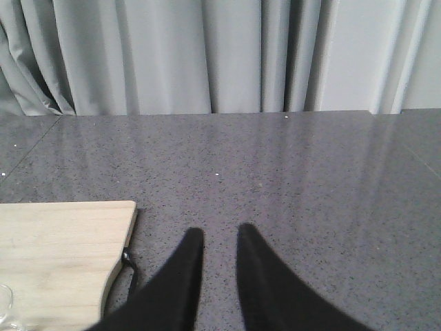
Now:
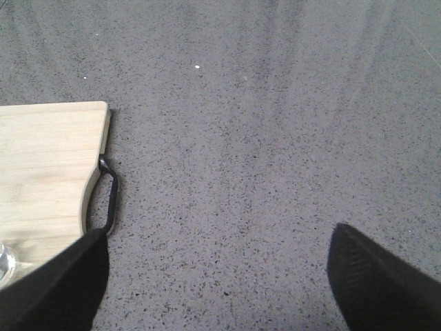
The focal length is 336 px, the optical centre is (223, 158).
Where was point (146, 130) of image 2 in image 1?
[168, 228]
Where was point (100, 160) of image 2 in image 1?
[124, 253]
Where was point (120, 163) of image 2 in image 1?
[141, 257]
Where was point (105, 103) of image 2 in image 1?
[134, 202]
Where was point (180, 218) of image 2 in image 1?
hidden
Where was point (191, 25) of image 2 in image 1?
[213, 141]
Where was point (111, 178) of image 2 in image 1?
[132, 271]
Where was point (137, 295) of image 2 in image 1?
out of view
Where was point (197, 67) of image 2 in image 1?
[217, 174]
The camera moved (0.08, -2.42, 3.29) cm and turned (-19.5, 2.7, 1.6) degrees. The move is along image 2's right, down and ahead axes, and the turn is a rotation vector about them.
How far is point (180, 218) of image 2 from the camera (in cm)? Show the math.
In image 1: hidden, so can't triangulate
Estimated depth ~ 32.4 cm
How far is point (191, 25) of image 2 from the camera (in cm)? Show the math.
In image 1: (213, 141)
Lens distortion: small
Corrected for the turn = (213, 141) rotated by (19.5, -2.7, -1.6) degrees = (193, 20)
Parallax in y = 20 - 25 = -5 px, too small to triangulate
Estimated depth ~ 55.8 cm
